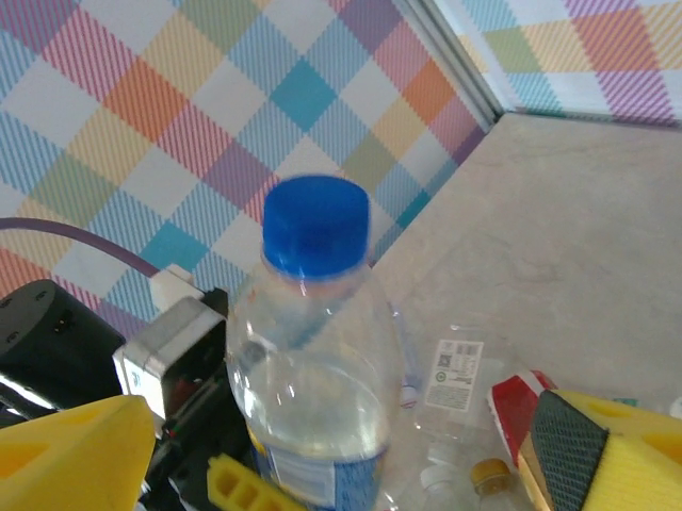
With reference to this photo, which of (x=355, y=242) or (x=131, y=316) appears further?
(x=131, y=316)

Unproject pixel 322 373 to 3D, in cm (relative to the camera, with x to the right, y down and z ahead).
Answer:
(-0.4, 3.4, 12.4)

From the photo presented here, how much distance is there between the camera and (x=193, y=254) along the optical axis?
726mm

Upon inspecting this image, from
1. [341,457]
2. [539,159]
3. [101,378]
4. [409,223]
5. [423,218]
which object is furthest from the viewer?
[409,223]

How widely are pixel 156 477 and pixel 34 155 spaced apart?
0.575 meters

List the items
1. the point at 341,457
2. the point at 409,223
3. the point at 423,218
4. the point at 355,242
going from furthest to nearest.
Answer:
the point at 409,223 > the point at 423,218 > the point at 341,457 > the point at 355,242

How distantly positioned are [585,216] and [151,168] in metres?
0.630

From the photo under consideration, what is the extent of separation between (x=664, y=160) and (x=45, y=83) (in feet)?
2.664

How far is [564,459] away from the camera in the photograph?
0.081 m

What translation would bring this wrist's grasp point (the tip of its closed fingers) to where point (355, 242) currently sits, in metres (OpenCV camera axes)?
(0.004, -0.039, 0.017)

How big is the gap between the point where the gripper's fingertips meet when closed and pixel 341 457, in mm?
64

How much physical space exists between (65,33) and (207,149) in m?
0.231

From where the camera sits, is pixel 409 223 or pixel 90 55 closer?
pixel 90 55

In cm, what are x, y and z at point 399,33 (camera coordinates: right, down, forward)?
(10.9, -38.8, 72.2)

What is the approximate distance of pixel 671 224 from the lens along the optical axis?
46.5 centimetres

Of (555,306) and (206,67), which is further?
(206,67)

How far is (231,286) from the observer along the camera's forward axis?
2.544ft

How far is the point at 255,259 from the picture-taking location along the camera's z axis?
77.3 cm

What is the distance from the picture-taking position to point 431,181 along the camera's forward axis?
860 mm

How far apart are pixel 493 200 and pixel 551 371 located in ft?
1.003

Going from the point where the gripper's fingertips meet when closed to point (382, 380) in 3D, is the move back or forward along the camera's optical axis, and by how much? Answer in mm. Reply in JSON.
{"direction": "forward", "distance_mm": 38}

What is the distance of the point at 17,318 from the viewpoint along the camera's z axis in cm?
22.2

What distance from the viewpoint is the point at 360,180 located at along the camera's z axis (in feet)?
2.615

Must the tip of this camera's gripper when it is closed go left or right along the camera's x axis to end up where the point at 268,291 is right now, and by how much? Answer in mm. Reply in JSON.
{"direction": "left", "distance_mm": 21}

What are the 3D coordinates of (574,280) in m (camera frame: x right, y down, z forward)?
(0.291, 0.029, 0.506)

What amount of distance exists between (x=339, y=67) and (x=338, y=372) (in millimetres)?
680

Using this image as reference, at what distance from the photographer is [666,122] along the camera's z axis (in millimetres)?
552
